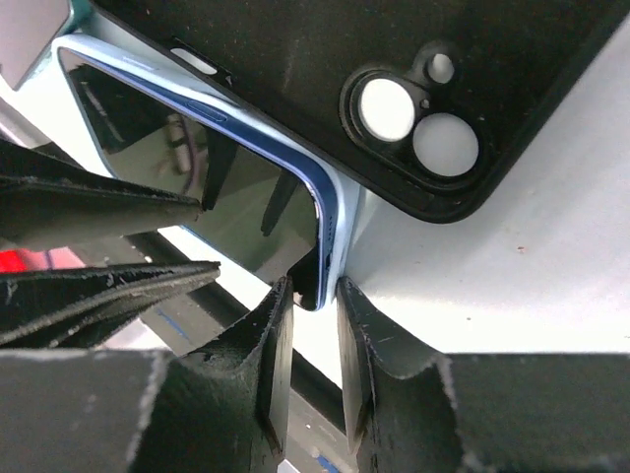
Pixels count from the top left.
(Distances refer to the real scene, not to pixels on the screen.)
[request] How far apart, point to point, are the point at <511, 111> and the point at <403, 260>?
[reply] approx. 58 millimetres
[request] What's the camera's distance to the point at <39, 136>?
[reply] approx. 282 millimetres
[request] distance from camera to the point at <511, 111>?
[reply] approx. 79 millimetres
